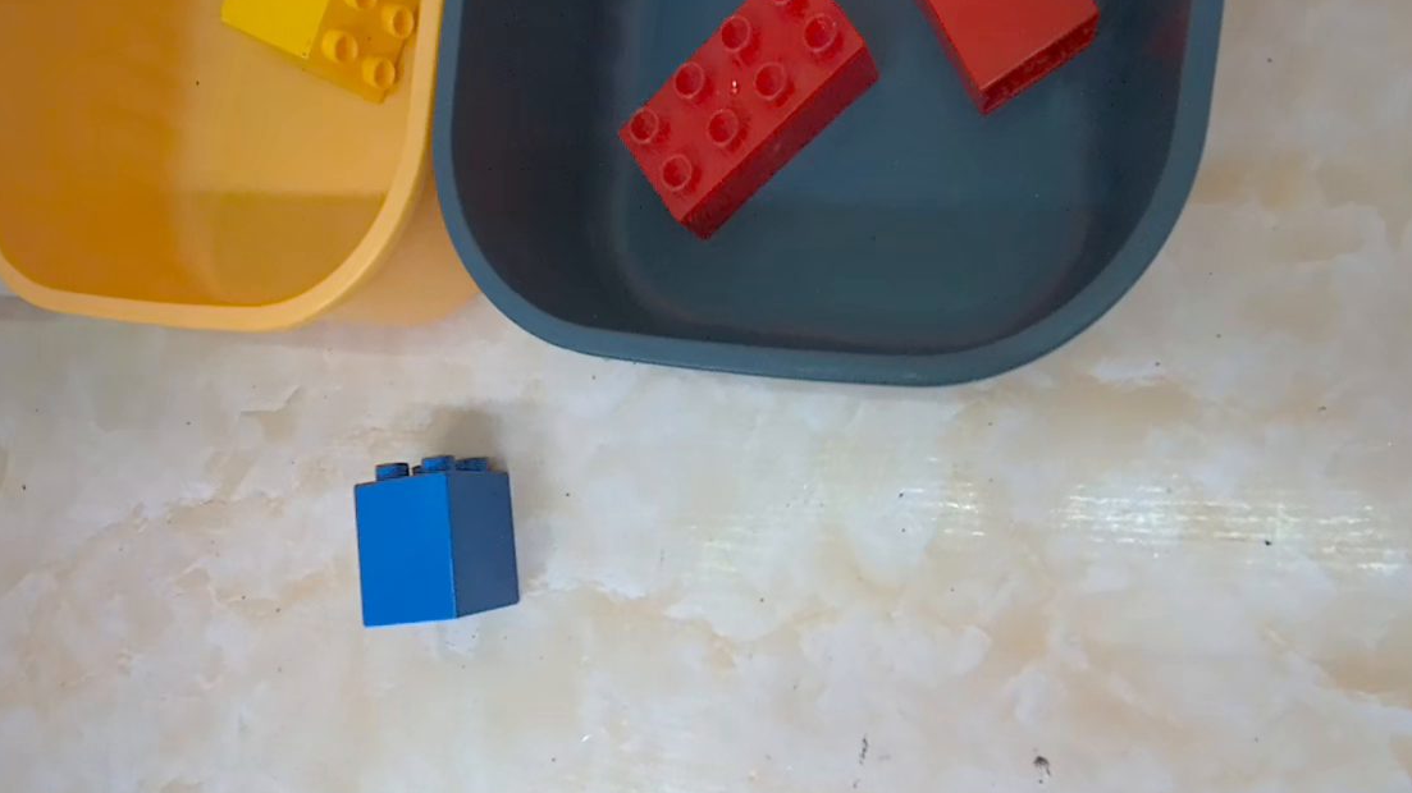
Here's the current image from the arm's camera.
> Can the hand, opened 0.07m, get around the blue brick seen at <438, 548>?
yep
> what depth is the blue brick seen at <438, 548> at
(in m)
Maybe 0.237m.
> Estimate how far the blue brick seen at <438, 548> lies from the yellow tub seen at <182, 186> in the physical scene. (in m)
It's about 0.172m.
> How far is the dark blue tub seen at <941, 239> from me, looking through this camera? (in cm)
I'd estimate 22.7cm.
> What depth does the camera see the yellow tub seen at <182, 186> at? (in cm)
30.1cm.
